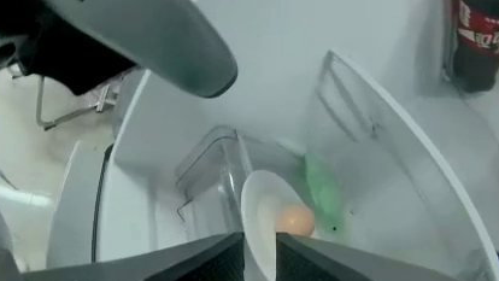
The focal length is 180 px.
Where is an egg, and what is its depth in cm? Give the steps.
Pixel: (293, 221)
Edges: (277, 217), (313, 221)
Span in pixels = sqrt((313 - 277)**2 + (221 - 217)**2) = 36 px
Physical span ~ 3.9 cm
Distance from the camera = focal length * physical span / span in pixels = 180 * 3.9 / 36 = 19.5 cm
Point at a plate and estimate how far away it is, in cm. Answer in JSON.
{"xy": [260, 200], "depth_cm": 20.1}
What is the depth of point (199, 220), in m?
0.22
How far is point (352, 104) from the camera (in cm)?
28.7
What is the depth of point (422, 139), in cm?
11.1
